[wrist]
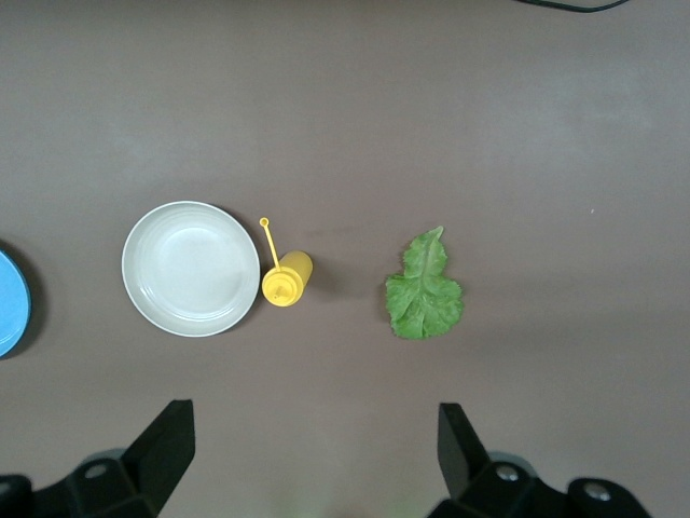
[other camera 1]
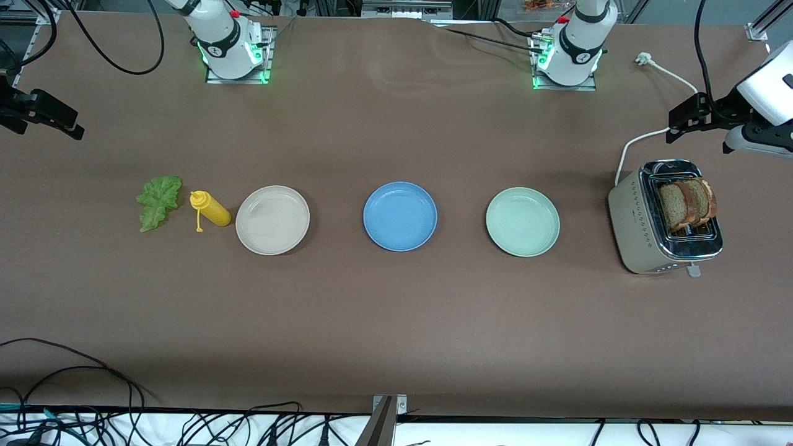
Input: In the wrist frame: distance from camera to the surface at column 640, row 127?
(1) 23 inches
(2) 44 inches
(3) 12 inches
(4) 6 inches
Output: 1
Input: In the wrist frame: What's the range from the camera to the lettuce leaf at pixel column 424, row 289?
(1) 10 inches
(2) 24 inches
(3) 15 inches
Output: 2
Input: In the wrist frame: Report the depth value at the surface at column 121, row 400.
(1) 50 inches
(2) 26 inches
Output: 2
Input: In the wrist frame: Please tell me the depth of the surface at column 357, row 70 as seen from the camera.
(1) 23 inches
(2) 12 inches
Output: 1
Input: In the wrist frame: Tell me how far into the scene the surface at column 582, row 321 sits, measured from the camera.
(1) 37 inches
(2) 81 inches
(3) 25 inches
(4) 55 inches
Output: 3
